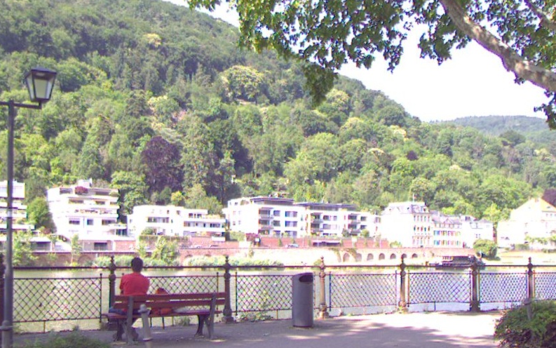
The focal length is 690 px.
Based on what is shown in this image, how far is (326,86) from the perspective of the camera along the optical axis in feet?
68.8

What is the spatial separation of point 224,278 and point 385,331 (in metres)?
3.48

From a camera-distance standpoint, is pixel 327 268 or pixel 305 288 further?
pixel 327 268

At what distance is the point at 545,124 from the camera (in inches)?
1085

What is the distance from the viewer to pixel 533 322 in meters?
9.49

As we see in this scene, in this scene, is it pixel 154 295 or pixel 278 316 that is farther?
pixel 278 316

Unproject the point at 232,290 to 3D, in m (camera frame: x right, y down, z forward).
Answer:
(-0.93, 2.24, 13.73)

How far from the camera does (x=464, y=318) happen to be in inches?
543

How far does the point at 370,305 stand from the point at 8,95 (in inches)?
400

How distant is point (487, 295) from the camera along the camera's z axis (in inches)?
696

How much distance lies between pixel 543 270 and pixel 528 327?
10529 mm

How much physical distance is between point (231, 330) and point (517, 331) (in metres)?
4.52

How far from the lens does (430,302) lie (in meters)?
17.3

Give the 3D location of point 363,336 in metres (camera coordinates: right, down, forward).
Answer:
(1.35, 2.50, 11.10)

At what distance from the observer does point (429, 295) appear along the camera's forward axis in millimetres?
17347

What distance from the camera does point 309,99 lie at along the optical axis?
21071mm

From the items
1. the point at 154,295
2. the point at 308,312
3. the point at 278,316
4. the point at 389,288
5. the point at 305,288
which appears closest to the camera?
the point at 154,295

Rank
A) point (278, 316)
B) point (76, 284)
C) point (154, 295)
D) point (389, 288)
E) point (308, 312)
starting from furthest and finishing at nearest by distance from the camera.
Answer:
point (389, 288)
point (308, 312)
point (278, 316)
point (76, 284)
point (154, 295)

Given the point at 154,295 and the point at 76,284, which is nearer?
the point at 154,295

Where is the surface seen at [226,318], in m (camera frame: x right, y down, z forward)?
(-1.02, 2.72, 13.34)

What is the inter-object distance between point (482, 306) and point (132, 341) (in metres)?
10.0

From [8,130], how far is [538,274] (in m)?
14.8

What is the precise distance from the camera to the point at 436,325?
12.8 metres
